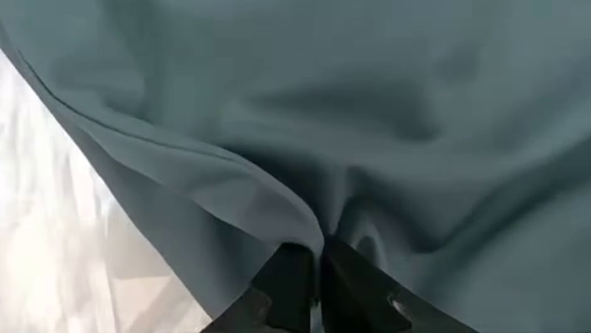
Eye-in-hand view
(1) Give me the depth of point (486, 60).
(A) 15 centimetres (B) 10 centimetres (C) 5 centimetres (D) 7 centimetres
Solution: (A) 15 centimetres
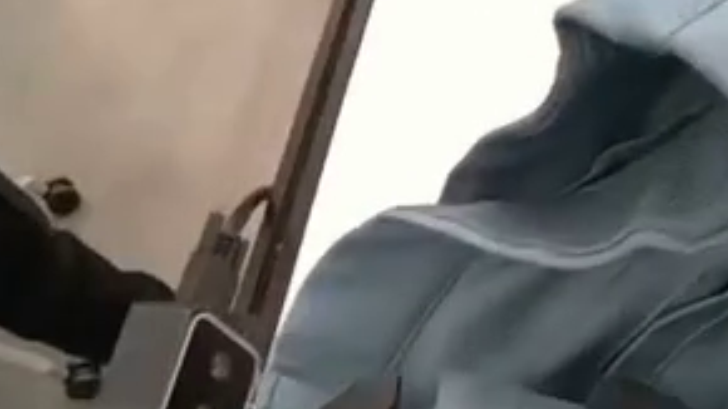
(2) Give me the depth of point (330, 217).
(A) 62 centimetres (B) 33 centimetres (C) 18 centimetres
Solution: (B) 33 centimetres
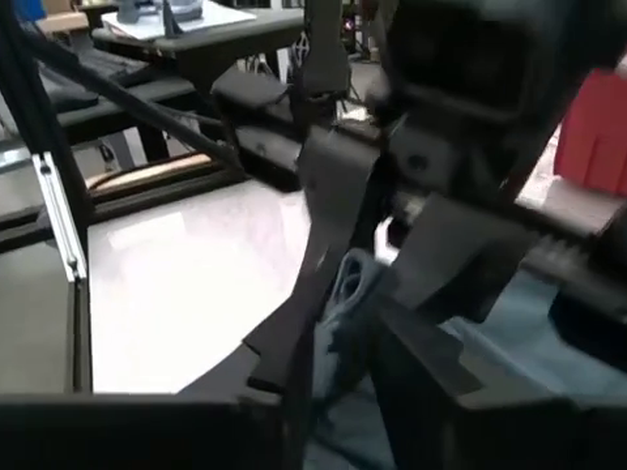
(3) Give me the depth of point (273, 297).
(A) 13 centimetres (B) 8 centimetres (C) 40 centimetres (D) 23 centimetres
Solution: (C) 40 centimetres
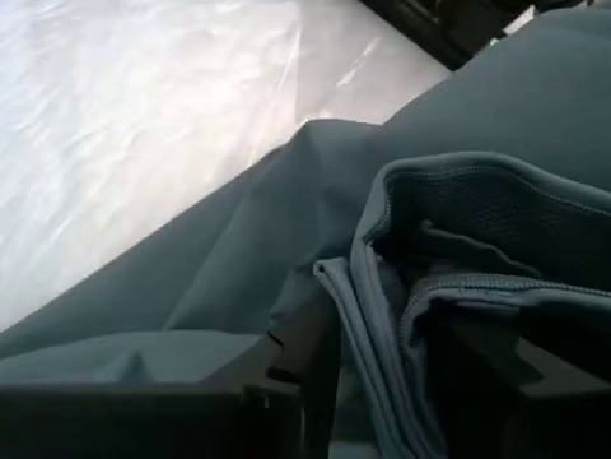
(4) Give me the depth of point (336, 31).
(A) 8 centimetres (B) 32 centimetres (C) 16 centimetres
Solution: (B) 32 centimetres
